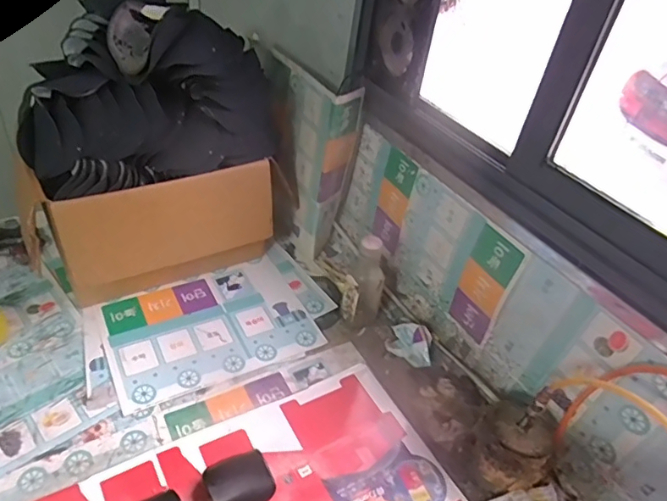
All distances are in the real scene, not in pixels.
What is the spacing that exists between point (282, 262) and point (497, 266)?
1.676 feet

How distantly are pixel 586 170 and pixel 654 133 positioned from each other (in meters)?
0.29

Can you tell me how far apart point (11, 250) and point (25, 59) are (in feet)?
2.93

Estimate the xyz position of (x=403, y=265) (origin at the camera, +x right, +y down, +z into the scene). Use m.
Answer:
(0.146, 0.033, 1.124)

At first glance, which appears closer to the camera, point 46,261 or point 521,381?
point 521,381

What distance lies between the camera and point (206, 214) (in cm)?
101.9

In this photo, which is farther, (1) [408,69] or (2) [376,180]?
(2) [376,180]

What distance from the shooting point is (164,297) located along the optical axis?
108.3cm

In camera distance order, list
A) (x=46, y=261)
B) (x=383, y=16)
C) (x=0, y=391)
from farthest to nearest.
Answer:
(x=46, y=261), (x=383, y=16), (x=0, y=391)

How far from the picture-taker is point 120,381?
0.90m

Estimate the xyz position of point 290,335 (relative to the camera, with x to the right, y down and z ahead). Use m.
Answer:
(-0.086, 0.169, 1.037)

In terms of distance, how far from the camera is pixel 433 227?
3.302ft

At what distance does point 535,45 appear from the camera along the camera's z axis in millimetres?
819

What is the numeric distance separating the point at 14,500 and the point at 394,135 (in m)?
0.89

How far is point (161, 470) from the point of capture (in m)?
0.77

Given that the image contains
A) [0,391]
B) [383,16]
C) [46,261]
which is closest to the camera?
[0,391]

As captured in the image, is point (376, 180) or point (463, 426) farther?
point (376, 180)

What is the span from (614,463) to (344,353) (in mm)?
459

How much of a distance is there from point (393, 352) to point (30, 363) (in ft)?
2.21

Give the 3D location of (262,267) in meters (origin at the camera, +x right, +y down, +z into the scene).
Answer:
(-0.163, 0.039, 1.188)

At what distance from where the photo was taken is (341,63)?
3.810 feet

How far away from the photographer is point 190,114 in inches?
37.83

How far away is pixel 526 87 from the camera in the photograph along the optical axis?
85.4cm
